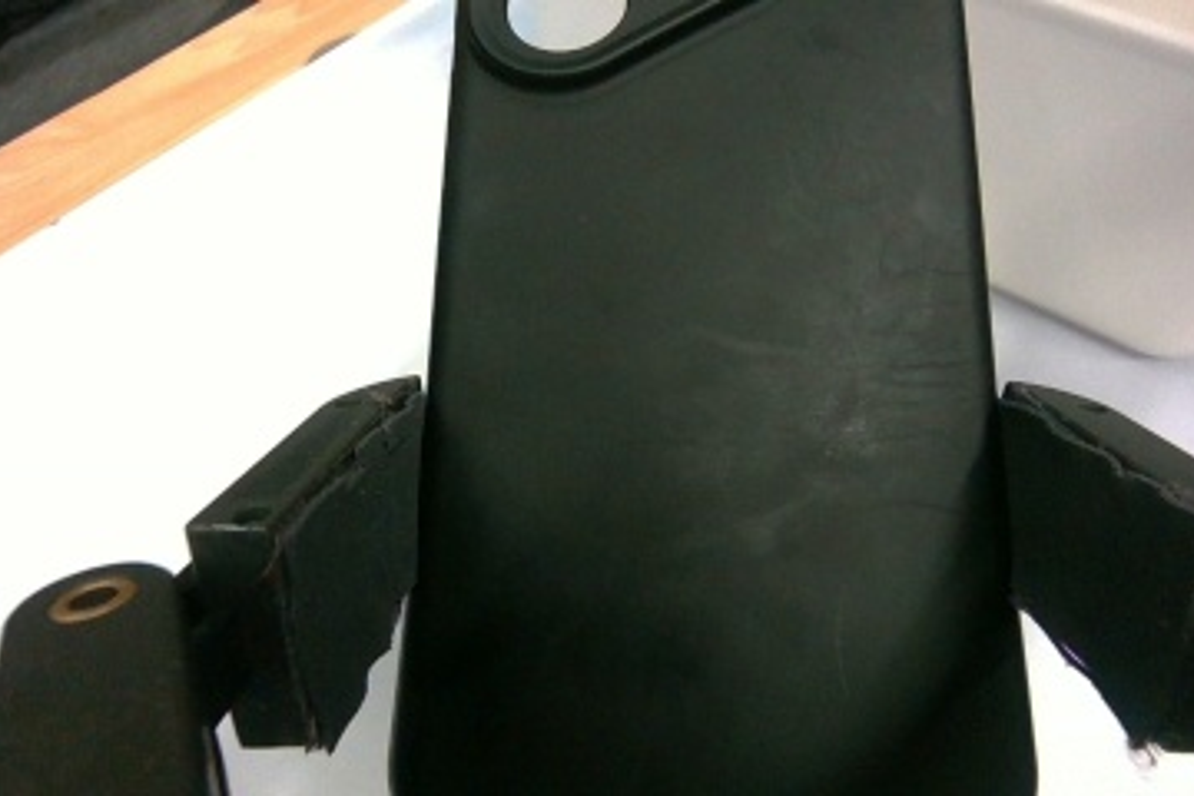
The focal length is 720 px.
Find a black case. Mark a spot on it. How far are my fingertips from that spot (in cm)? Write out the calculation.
Where the fingertips would meet: at (701, 447), depth: about 11.4 cm
Black case: at (714, 618), depth: about 8.0 cm
Ahead = object depth - fingertip depth = 8.0 - 11.4 = -3.4 cm
Right of the fingertips: about -0.1 cm
Down from the fingertips: about 1.7 cm
Distance = sqrt(ahead^2 + right^2 + down^2) = sqrt((-3.4)^2 + (-0.1)^2 + 1.7^2) = 3.8 cm
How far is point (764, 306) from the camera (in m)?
0.086
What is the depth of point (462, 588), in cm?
8.3
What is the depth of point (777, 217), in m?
0.088
